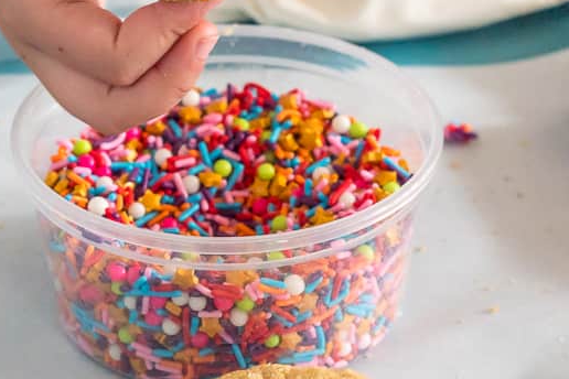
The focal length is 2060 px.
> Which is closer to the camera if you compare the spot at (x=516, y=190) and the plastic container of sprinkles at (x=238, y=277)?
plastic container of sprinkles at (x=238, y=277)
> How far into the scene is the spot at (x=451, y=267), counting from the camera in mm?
613
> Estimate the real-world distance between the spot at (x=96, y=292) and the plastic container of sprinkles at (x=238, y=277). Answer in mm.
43
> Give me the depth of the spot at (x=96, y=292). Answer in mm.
559
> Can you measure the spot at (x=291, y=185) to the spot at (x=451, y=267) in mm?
67
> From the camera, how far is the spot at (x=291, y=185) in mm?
575
